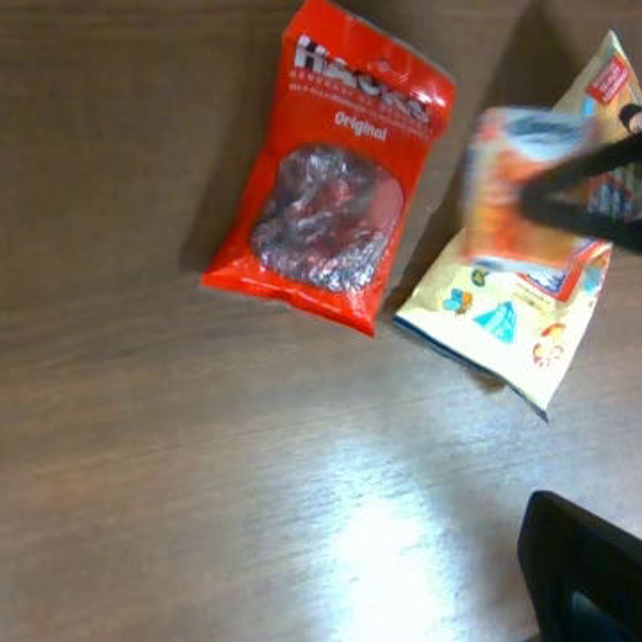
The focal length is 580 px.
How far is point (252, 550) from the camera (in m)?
0.380
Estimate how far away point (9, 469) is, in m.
0.325
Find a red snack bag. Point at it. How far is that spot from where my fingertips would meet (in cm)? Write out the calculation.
Where the fingertips would meet: at (234, 526), depth ≈ 9.5 cm
Red snack bag: at (364, 97), depth ≈ 31.2 cm
Forward = object depth - fingertip depth = 31.2 - 9.5 = 21.7 cm
Right of the fingertips ≈ 6.8 cm
Down from the fingertips ≈ -15.5 cm
Distance = √(forward² + right² + down²) = √(21.7² + 6.8² + (-15.5)²) = 27.5 cm
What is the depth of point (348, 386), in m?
0.382
